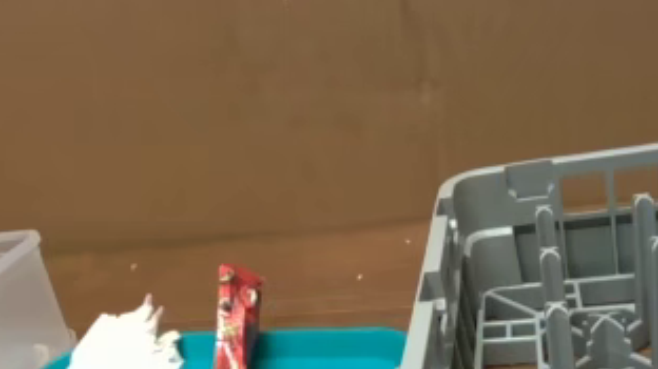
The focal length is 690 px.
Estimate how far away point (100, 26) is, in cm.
65.4
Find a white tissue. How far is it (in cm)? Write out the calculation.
Position in the image: (125, 363)
Edge pixels: (78, 342), (179, 354)
Size in the image = sqrt((179 - 78)^2 + (354 - 342)^2) = 102 px
Actual size ≈ 7.1 cm
Depth = focal length * actual size / size in the image = 690 * 7.1 / 102 = 48.0 cm
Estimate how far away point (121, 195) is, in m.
0.742
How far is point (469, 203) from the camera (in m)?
0.443
